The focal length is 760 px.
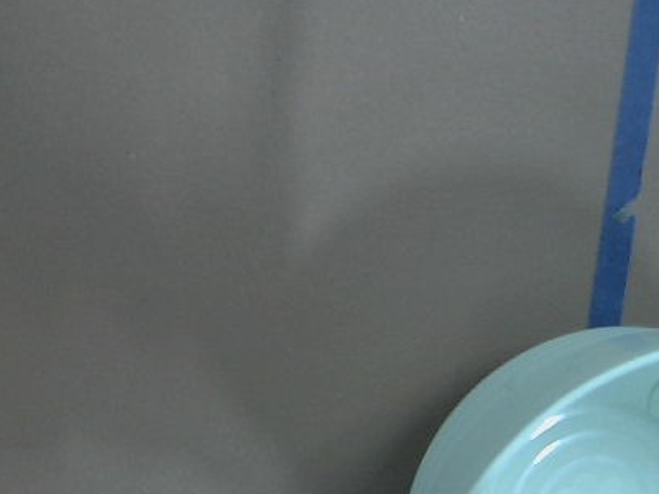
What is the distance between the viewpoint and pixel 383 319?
18.5 cm

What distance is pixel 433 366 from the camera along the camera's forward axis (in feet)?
0.62

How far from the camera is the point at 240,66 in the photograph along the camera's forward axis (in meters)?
0.17

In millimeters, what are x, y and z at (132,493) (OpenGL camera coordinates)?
(-45, -56, -178)

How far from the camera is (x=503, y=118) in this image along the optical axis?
184 millimetres

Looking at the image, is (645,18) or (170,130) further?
(645,18)

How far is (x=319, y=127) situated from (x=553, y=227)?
0.07 metres

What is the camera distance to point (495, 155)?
0.18 m

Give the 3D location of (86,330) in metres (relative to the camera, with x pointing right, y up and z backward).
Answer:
(-0.053, -0.018, -0.170)

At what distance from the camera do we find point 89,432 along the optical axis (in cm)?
17.4

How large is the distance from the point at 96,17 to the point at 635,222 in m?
0.14

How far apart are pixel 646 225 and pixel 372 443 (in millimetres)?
91

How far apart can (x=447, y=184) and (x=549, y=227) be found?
0.098 feet

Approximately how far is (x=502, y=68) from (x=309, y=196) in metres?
0.06

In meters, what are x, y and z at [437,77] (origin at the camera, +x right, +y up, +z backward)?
(0.026, 0.040, -0.178)

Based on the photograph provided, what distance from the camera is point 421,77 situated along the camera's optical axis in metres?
0.18

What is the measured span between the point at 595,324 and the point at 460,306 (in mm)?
39

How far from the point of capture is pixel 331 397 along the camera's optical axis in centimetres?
18.5

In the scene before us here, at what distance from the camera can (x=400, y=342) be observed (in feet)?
0.61
